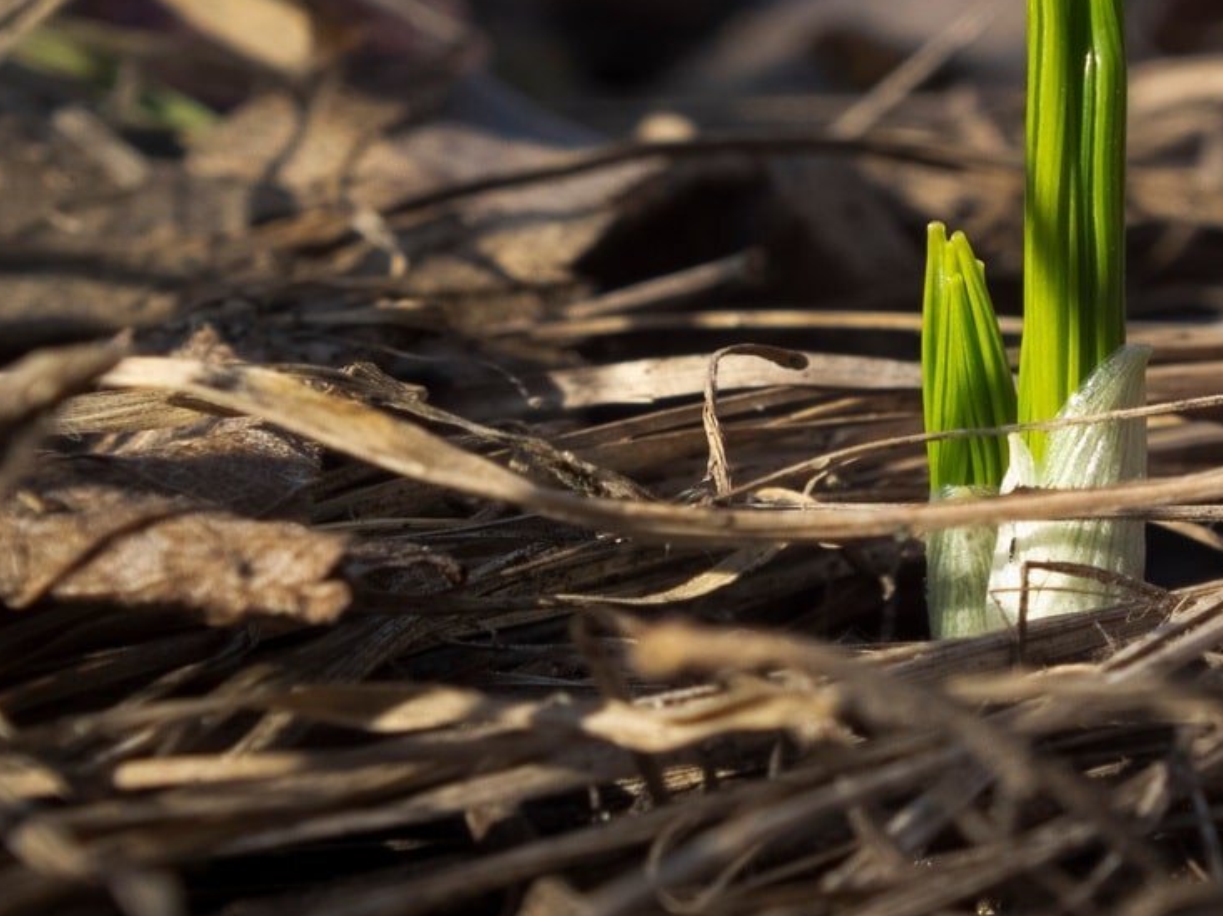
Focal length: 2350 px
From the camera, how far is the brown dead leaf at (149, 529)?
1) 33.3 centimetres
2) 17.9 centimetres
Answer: 2)
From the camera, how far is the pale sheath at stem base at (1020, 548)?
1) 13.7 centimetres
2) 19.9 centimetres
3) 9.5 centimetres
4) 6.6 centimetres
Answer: 2)
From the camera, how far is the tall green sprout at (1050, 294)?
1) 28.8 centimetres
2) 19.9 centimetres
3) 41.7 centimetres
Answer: 2)
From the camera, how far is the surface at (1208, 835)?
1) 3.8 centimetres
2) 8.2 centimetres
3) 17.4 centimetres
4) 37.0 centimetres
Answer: 3)
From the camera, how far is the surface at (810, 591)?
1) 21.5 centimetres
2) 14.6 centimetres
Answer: 1)
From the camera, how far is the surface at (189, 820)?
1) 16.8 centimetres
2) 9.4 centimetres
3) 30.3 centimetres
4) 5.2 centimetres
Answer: 1)
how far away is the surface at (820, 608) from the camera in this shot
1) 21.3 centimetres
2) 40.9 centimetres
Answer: 1)
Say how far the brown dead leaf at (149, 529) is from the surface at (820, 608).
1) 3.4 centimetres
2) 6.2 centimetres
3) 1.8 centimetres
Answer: 2)
